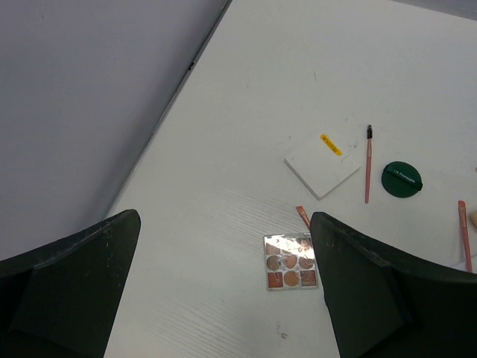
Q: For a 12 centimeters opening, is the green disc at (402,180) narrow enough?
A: yes
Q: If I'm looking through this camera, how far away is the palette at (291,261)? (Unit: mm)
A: 376 millimeters, roughly.
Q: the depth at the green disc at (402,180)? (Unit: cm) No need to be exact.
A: 39 centimeters or so.
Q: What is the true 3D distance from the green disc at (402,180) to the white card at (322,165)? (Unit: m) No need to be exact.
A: My estimate is 0.11 meters.
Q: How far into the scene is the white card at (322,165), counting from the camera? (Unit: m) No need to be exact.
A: 0.41 meters, roughly.
